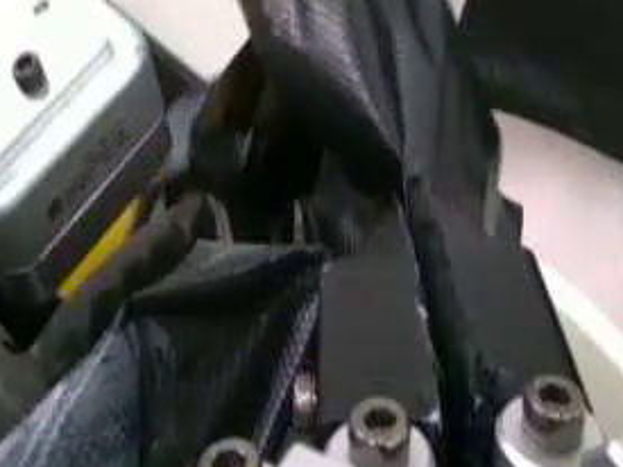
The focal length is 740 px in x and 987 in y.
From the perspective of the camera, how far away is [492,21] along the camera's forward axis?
41.9 cm

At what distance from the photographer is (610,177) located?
1.536ft

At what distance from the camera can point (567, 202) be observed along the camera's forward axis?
49.1cm

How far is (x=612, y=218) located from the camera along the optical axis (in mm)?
478

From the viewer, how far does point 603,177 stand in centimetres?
47.0

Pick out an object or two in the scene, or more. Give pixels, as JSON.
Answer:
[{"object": "garbage bag", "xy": [343, 39]}]

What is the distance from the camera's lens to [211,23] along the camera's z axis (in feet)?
1.979

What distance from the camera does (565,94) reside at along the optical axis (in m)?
0.431
